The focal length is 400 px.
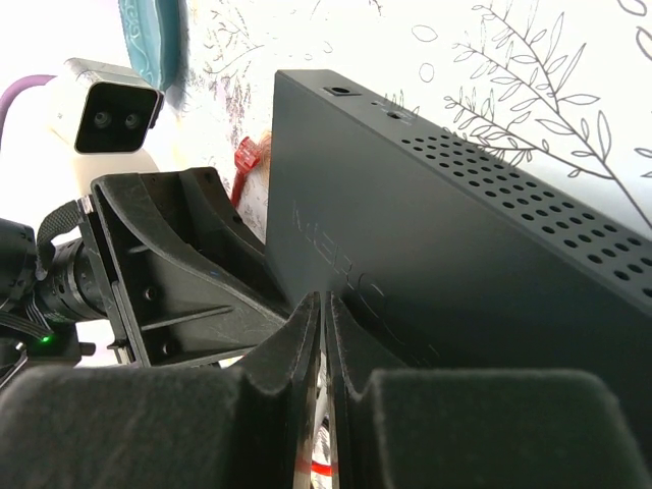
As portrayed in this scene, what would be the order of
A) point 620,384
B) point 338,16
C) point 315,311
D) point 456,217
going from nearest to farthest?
point 620,384, point 456,217, point 315,311, point 338,16

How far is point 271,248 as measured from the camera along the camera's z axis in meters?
0.197

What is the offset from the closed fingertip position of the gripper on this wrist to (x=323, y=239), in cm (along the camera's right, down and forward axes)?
(0.0, -2.3, 0.0)

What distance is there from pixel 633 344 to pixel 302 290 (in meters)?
0.125

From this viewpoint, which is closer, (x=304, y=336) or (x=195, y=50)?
(x=304, y=336)

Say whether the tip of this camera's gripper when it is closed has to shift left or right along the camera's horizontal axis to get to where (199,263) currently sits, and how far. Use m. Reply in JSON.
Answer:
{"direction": "left", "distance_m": 0.059}

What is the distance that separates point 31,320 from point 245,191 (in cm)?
16.4

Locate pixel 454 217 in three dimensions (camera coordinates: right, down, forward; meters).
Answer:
(0.030, -0.007, 0.093)

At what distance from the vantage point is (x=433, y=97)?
123 mm

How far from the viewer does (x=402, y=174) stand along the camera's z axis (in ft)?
0.347

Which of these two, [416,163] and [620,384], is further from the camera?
[416,163]

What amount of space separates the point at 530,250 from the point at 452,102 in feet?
0.192

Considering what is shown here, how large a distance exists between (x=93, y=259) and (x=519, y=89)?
0.665 ft

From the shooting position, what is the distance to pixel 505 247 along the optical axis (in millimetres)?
83

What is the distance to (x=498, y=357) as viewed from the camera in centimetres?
8.9

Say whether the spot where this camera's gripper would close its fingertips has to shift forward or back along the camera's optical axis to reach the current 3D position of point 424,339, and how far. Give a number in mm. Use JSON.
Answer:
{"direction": "back", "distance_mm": 39}

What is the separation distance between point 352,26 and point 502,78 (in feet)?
0.228

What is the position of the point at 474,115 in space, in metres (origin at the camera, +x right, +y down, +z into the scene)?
(0.042, -0.038, 0.112)

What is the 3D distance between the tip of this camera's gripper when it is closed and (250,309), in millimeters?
49

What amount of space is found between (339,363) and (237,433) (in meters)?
0.053

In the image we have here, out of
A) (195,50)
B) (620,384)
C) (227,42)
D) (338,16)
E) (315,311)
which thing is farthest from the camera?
(195,50)

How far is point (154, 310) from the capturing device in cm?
20.1

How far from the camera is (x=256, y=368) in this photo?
0.078 metres

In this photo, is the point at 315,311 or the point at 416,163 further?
the point at 315,311

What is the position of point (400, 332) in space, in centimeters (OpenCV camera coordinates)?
(2.2, 2.5, 11.8)

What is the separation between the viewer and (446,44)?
11.4 cm

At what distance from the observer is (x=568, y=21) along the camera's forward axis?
8.6 cm
